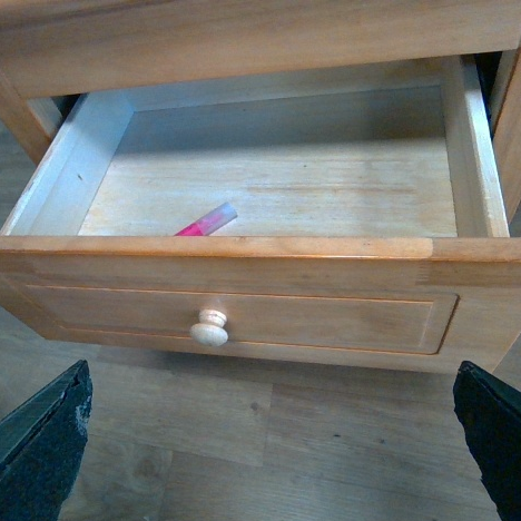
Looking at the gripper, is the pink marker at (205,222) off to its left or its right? left
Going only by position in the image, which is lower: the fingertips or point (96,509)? point (96,509)
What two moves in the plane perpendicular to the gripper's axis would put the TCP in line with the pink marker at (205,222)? left: 2.8 cm / down: 8.5 cm
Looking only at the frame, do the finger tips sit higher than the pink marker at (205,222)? no
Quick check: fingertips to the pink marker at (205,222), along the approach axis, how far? 28.0 cm
